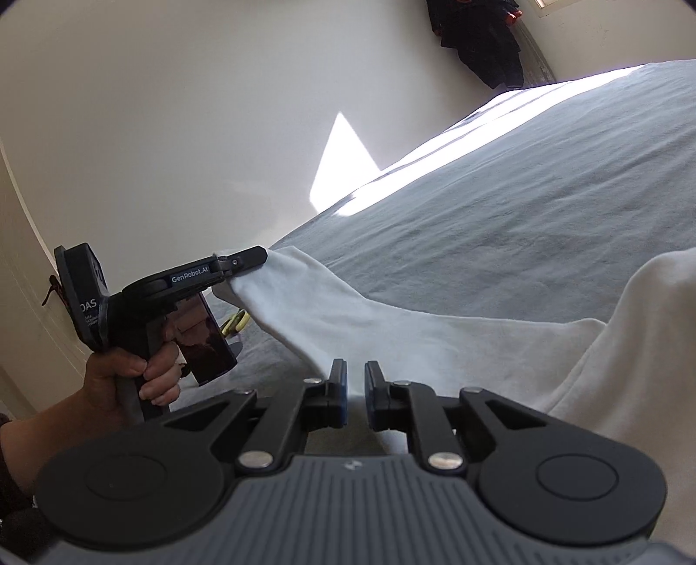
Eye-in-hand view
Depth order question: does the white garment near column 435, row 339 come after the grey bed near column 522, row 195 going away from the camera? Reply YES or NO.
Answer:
NO
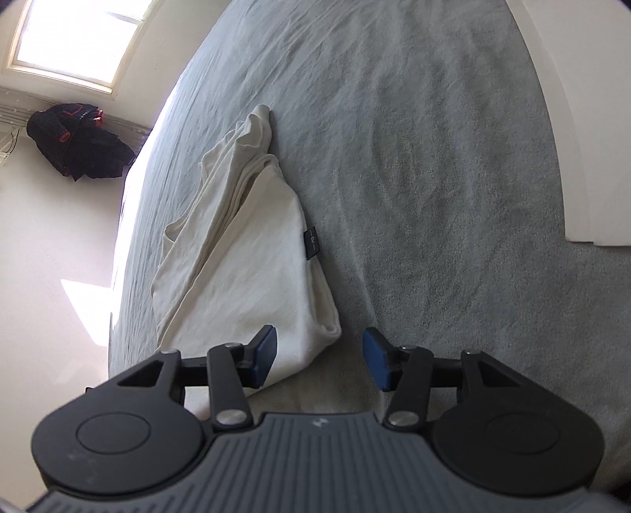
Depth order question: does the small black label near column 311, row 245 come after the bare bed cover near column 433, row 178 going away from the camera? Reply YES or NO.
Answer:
YES
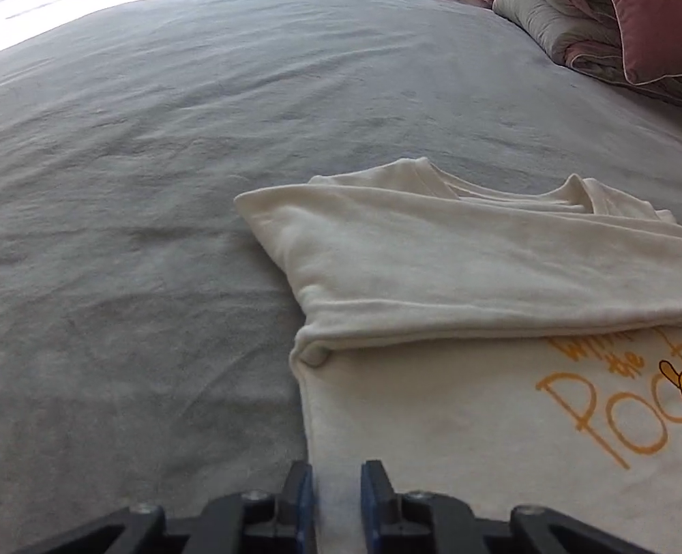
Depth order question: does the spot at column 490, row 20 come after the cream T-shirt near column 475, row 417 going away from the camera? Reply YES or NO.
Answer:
YES
